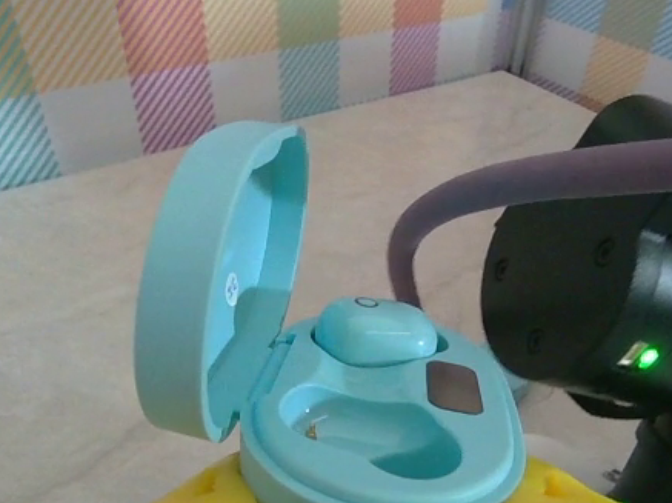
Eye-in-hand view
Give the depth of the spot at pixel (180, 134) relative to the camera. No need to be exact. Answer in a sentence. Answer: The camera sees the spot at pixel (180, 134) at a depth of 0.70 meters.
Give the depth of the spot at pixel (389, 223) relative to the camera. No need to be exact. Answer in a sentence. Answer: The camera sees the spot at pixel (389, 223) at a depth of 0.57 meters.
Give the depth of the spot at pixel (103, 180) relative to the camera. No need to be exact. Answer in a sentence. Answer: The camera sees the spot at pixel (103, 180) at a depth of 0.62 meters.
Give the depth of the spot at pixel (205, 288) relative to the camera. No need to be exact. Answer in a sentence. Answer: The camera sees the spot at pixel (205, 288) at a depth of 0.06 meters.
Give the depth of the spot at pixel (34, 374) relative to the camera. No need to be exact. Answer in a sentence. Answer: The camera sees the spot at pixel (34, 374) at a depth of 0.42 meters.
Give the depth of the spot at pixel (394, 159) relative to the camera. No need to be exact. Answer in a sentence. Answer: The camera sees the spot at pixel (394, 159) at a depth of 0.68 meters.
